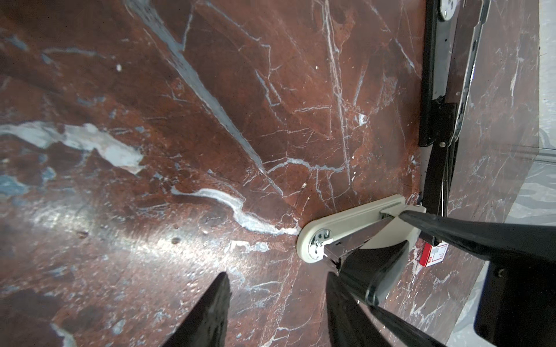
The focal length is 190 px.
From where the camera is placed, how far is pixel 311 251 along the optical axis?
0.571 ft

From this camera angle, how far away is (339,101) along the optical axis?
16.1cm

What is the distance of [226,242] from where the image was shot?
0.14 metres

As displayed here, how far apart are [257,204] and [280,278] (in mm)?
74

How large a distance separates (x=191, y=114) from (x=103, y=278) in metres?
0.10

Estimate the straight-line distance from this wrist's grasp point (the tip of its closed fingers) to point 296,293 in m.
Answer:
0.12

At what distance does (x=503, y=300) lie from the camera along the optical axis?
0.434ft

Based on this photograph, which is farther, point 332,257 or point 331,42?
point 332,257

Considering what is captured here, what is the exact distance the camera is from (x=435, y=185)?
24.3 cm

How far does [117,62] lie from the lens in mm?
90

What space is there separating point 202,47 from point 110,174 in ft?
0.26

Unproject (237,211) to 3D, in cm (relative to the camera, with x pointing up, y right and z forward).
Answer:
(-2.6, -2.8, 13.8)

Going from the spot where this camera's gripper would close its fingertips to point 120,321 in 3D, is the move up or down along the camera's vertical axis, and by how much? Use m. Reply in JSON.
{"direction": "down", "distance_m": 0.033}

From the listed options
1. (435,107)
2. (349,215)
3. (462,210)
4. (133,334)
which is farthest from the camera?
(462,210)

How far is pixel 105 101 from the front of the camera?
9.1 cm

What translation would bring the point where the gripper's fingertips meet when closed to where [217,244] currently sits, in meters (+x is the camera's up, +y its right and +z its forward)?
(0.004, -0.041, 0.042)

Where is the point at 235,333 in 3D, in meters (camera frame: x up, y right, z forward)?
(-0.126, -0.034, 0.164)

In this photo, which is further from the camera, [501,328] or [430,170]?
[430,170]

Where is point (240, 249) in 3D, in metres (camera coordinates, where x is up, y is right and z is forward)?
(-0.054, -0.027, 0.147)

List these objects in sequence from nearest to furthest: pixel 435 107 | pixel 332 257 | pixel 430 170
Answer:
1. pixel 332 257
2. pixel 435 107
3. pixel 430 170

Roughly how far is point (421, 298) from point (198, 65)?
1.663 ft

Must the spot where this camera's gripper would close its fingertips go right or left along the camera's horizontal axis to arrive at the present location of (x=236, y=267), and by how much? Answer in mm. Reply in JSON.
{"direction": "left", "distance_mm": 30}

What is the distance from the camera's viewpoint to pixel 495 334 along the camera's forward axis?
0.13m

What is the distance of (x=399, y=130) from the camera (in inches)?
8.32

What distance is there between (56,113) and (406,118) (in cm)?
27.2

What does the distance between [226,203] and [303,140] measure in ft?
0.23

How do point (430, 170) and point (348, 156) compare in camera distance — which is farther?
point (430, 170)
